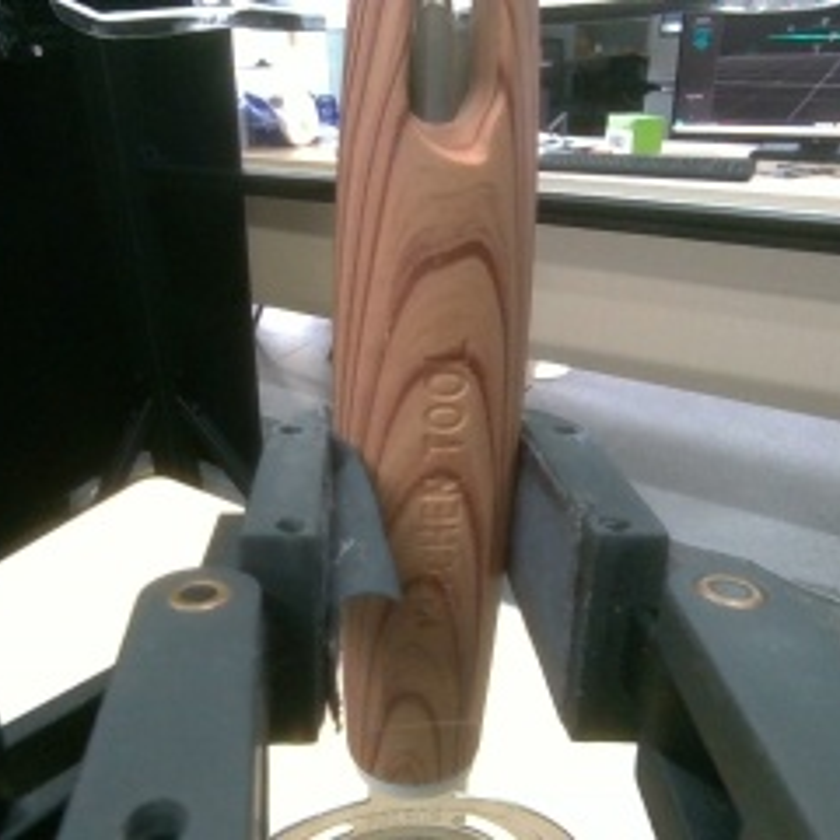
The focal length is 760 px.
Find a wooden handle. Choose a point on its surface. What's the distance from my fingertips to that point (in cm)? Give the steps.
Where the fingertips would meet: at (412, 463), depth ≈ 11.2 cm
Wooden handle: at (432, 243), depth ≈ 8.4 cm
Ahead = object depth - fingertip depth = 8.4 - 11.2 = -2.8 cm
Right of the fingertips ≈ 0.0 cm
Down from the fingertips ≈ -2.6 cm
Distance = sqrt(ahead^2 + right^2 + down^2) = sqrt((-2.8)^2 + 0.0^2 + (-2.6)^2) = 3.8 cm
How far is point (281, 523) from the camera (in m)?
0.08
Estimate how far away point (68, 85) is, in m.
1.22
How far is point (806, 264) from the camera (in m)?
1.15
